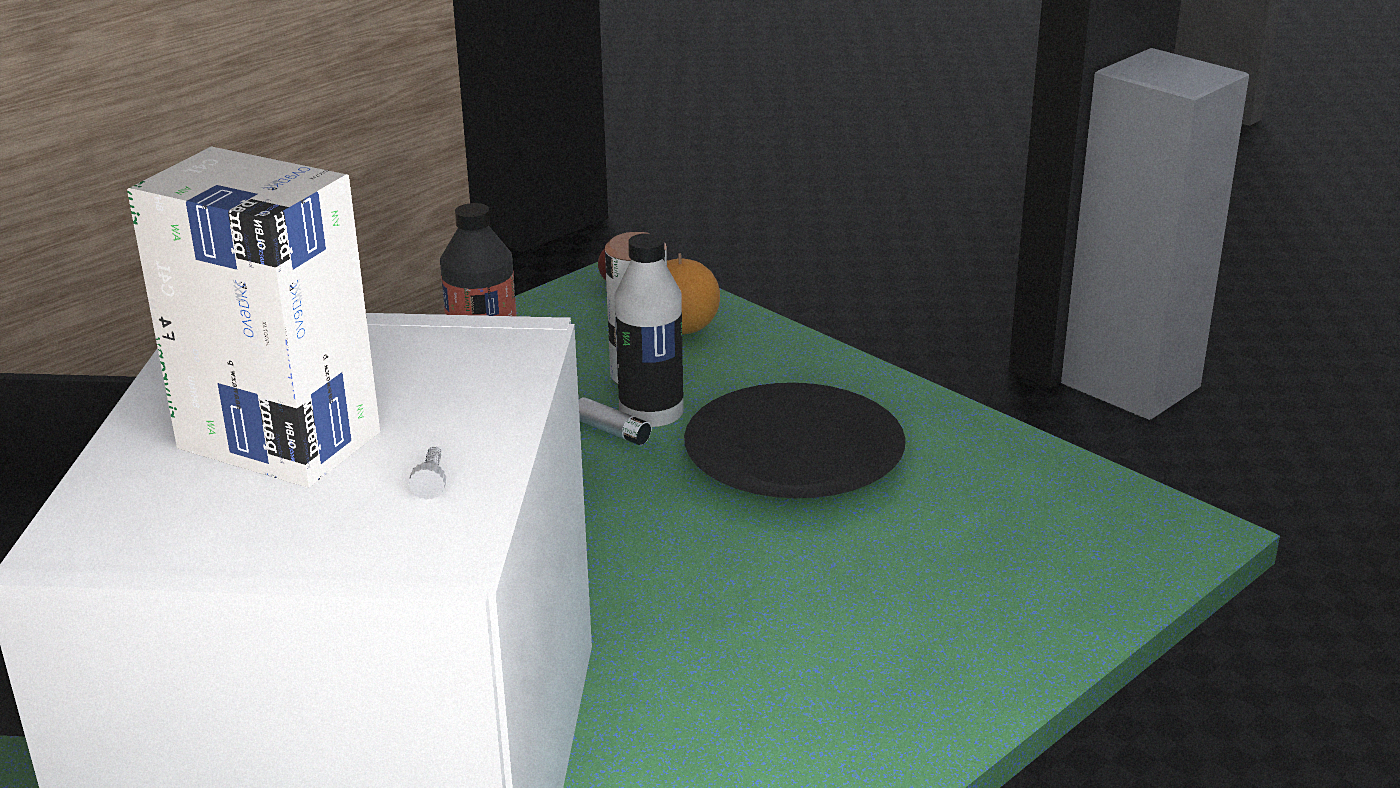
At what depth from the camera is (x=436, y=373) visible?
1026 mm

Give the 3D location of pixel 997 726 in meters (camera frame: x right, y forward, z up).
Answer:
(0.197, 1.130, -0.220)

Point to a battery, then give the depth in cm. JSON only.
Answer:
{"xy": [614, 421], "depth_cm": 144.1}

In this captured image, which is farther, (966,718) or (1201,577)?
(1201,577)

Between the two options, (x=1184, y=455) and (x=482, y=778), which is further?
(x=1184, y=455)

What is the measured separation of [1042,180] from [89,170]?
169.9 cm

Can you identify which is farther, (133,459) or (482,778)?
(133,459)

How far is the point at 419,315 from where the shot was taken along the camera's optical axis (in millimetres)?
1091

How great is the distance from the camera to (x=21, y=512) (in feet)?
3.651

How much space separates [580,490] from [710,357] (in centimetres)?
46.4

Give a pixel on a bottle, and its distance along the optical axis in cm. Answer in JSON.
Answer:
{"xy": [649, 335], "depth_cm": 142.2}

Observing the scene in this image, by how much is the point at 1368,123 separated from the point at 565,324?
11.609ft

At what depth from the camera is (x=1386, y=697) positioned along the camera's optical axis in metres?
2.302

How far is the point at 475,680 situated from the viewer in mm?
853

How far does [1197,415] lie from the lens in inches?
115.99

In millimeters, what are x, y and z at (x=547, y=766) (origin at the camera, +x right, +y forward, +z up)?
(-91, 1016, -222)

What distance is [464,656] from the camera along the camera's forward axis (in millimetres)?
846

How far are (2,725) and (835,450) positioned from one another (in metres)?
0.711

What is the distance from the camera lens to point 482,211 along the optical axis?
1493 mm
